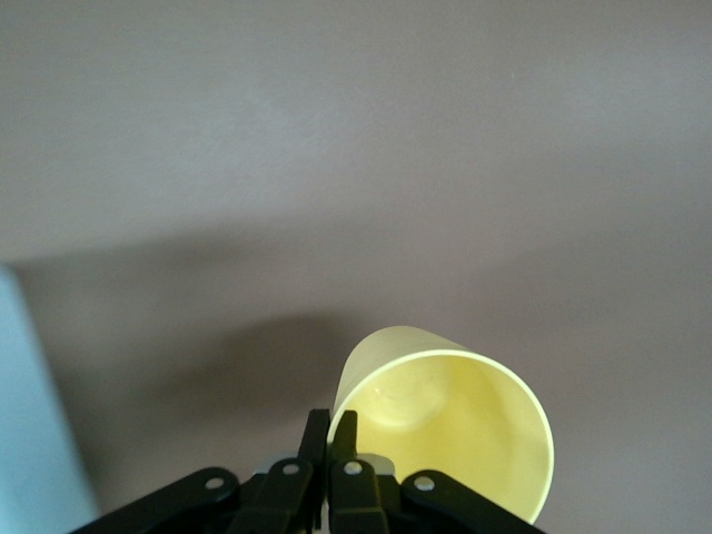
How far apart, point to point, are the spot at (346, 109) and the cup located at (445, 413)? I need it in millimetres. Estimated: 199 mm.
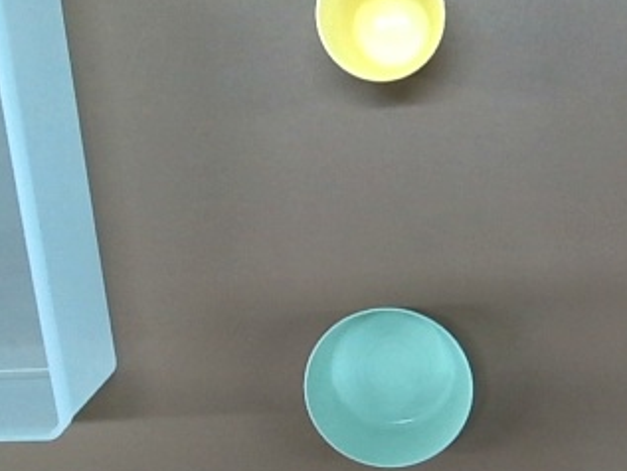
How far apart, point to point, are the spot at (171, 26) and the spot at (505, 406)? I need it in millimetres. Estimated: 368 mm.
